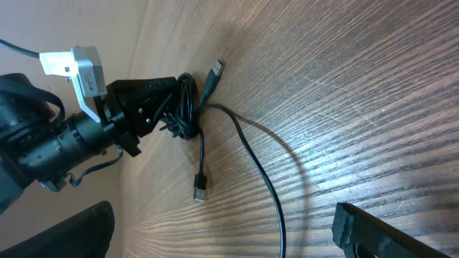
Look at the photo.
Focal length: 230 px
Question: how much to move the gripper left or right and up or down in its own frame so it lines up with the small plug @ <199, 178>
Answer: Left 0.033 m, down 0.092 m

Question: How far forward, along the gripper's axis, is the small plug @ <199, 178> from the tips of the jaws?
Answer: 0.149 m

